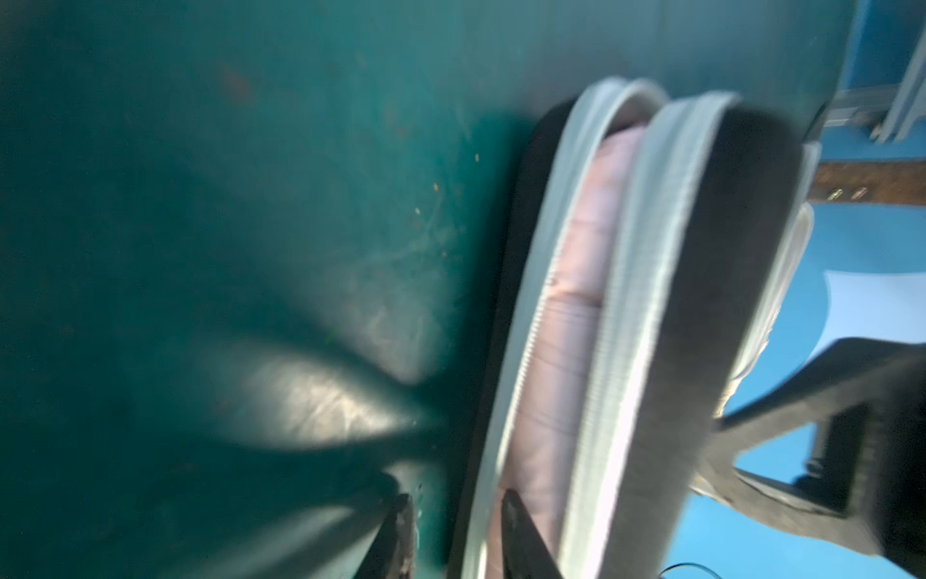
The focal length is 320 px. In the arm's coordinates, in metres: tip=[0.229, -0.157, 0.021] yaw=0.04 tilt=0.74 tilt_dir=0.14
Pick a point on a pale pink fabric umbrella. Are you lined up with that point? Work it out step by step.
Pale pink fabric umbrella: at (560, 351)
Going straight down, the gripper lands at: (457, 491)
Error right in the image: about 0.024 m
Error up in the image: about 0.041 m
Image right, in the arm's axes = (cos(yaw), sin(yaw)) = (cos(0.04), sin(0.04)) = (0.999, 0.040)
Image up, in the arm's axes = (-sin(yaw), cos(yaw)) = (-0.040, 0.999)
Move = error right * image right + error up * image up = 0.024 * (0.999, 0.040) + 0.041 * (-0.040, 0.999) = (0.022, 0.042) m
Target = tip + move = (0.229, -0.157) + (0.022, 0.042) = (0.251, -0.115) m
Length of the move = sqrt(0.022^2 + 0.042^2) = 0.047 m
Lined up (within 0.02 m)? 0.047 >= 0.02, so no
